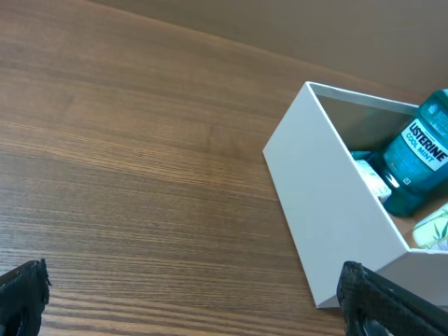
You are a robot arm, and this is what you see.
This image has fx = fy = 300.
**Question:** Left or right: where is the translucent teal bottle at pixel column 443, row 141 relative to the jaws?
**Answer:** Right

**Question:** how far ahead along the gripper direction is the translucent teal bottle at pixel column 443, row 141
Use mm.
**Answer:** 210 mm

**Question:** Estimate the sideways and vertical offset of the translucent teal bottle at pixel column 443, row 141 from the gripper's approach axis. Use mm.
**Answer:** Right by 248 mm, then down by 34 mm

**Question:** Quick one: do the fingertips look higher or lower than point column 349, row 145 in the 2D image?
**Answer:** Lower

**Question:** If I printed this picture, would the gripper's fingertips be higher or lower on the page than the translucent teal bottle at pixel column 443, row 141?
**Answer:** Lower

